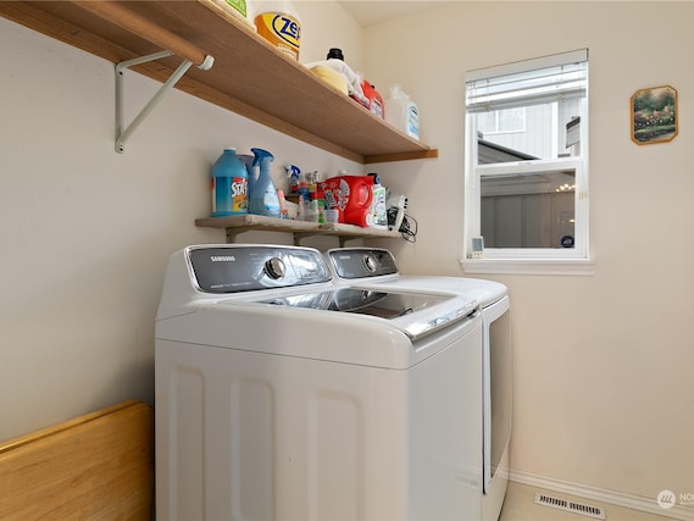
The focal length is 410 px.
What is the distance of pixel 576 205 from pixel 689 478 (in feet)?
4.38

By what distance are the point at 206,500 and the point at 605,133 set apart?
2.18 metres

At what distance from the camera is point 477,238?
7.55ft

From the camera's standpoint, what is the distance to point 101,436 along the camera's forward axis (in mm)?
1038

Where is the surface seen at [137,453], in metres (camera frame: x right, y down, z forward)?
(-0.57, 0.52, 1.13)

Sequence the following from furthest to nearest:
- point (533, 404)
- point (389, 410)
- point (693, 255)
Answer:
1. point (533, 404)
2. point (693, 255)
3. point (389, 410)

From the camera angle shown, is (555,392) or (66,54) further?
(555,392)

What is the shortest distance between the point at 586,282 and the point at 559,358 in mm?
402

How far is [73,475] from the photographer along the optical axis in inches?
38.4

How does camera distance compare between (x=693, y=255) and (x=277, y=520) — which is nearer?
(x=277, y=520)

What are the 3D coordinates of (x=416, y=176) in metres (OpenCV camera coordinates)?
(0.41, -0.49, 2.41)

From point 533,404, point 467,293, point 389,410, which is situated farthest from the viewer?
point 533,404

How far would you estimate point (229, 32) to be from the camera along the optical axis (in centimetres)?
107

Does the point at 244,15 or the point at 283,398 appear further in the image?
the point at 244,15

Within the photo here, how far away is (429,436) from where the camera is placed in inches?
34.6

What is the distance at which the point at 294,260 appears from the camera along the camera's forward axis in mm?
1423

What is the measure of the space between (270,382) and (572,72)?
214cm

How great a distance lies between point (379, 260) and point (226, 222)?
89 cm

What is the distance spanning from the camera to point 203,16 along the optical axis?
3.27 feet

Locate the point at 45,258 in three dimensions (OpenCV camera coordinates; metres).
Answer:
(-0.72, -0.01, 1.02)

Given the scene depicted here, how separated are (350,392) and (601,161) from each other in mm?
1820

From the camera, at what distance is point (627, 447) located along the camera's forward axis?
1.92 metres

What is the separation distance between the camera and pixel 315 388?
0.85 meters
